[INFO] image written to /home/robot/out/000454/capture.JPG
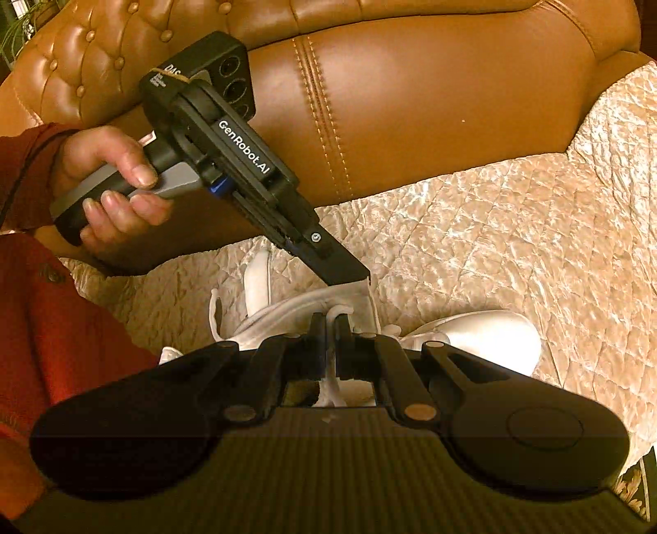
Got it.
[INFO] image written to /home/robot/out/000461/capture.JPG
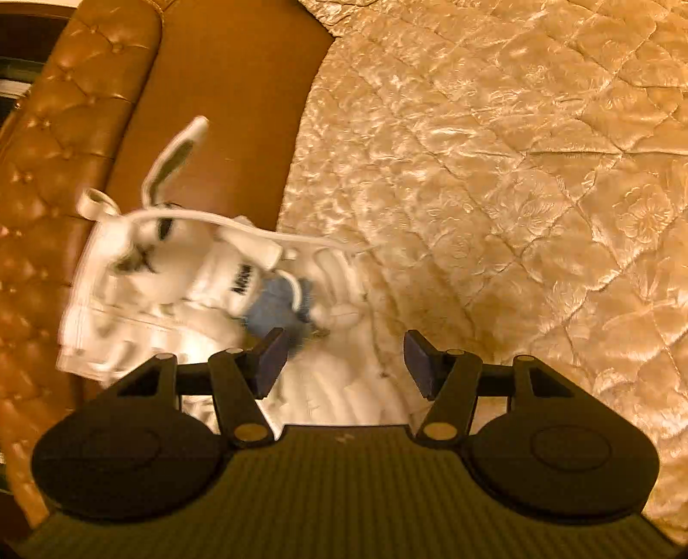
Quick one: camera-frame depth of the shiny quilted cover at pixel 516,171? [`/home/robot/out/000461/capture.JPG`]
The shiny quilted cover at pixel 516,171 sits about 16.9 centimetres away.
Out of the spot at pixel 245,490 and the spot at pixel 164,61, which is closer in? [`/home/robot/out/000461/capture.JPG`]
The spot at pixel 245,490.
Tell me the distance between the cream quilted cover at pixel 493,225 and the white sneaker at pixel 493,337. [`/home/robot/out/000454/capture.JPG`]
Around 20.0 centimetres, point to point.
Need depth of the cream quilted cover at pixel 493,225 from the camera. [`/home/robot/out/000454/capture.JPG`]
Depth: 39.0 centimetres.
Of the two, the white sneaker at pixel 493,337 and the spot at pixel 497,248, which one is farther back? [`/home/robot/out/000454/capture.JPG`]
I'd go with the spot at pixel 497,248.
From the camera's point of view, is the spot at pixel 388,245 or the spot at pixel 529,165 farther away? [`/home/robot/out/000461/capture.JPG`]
The spot at pixel 388,245, I'd say.
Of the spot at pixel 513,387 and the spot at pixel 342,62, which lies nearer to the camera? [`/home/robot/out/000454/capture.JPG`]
It's the spot at pixel 513,387.
